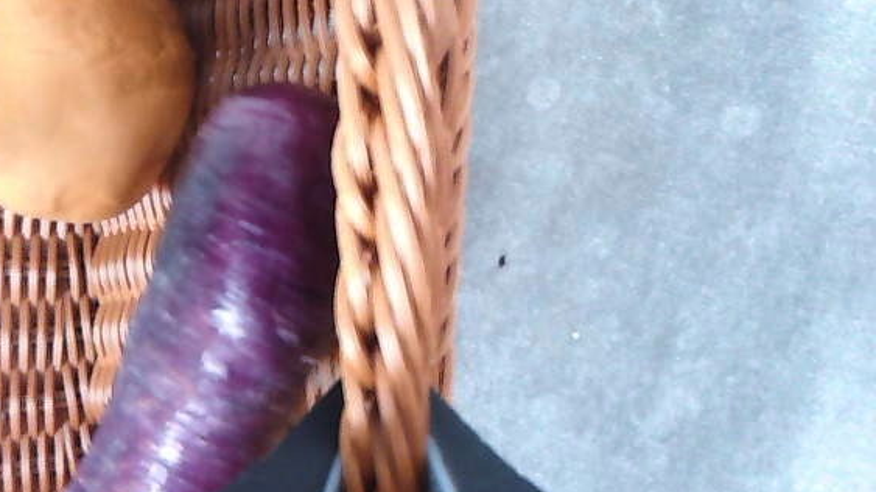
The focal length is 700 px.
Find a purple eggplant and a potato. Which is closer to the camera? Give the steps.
Purple eggplant: pixel (234, 315), depth ≈ 13.4 cm
Potato: pixel (58, 58), depth ≈ 16.2 cm
Comparison: 13.4 < 16.2
Closer: purple eggplant
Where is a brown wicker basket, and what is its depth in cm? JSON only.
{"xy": [10, 310], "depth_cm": 22.4}
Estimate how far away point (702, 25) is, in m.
0.22
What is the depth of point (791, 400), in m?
0.20
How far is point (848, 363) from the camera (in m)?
0.20
